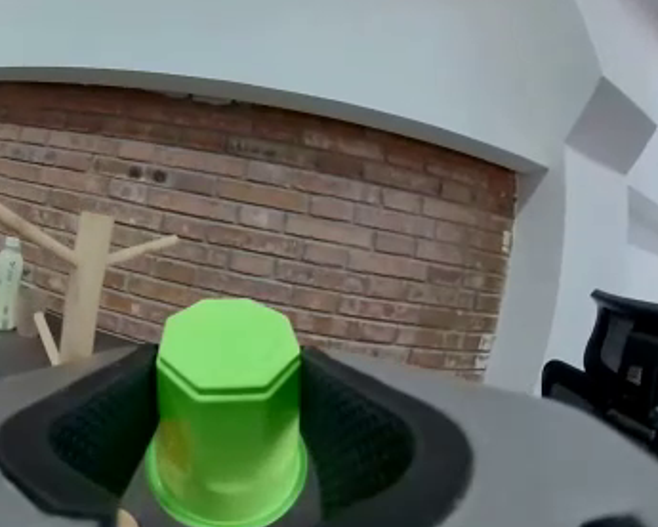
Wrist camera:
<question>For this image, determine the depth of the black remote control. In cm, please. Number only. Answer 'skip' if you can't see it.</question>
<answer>skip</answer>
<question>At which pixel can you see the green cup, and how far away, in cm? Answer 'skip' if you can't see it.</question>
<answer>(229, 415), 8.4 centimeters</answer>
